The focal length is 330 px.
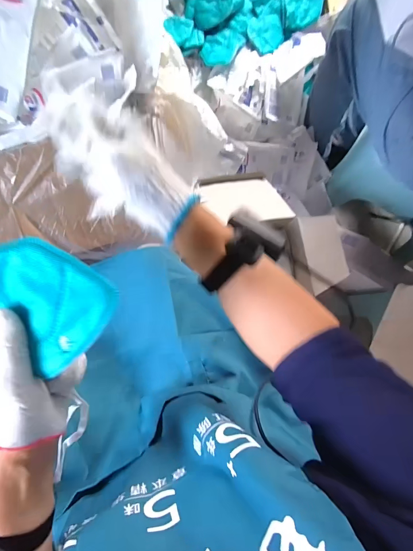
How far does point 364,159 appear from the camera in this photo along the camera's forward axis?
3.251 ft

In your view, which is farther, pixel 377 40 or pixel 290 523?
pixel 377 40

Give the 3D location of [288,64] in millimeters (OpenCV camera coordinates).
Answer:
(225, -588, 1067)

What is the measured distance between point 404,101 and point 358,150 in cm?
16.3

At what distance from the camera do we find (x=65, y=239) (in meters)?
0.61

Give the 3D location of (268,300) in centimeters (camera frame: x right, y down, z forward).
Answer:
(5.6, 2.7, 31.0)

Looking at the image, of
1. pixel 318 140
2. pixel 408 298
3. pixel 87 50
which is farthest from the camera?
pixel 318 140

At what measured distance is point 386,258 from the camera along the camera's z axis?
1176 mm

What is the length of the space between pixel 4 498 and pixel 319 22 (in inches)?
56.22

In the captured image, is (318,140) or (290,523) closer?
(290,523)

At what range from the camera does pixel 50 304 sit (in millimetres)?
229

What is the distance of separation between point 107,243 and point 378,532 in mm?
595

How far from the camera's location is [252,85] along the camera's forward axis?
3.468 feet

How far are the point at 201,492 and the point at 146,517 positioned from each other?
55 mm

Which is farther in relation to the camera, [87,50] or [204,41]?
[204,41]

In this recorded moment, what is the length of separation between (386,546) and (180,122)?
0.62 metres

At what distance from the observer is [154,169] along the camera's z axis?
1.066 ft

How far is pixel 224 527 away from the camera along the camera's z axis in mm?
223

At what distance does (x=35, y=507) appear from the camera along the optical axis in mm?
248

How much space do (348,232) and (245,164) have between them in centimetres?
48.8

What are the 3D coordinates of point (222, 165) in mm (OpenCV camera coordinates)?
(38, -306, 1019)

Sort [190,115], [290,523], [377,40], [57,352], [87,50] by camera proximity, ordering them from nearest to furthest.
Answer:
[290,523], [57,352], [87,50], [190,115], [377,40]

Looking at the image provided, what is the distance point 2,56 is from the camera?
47.1cm
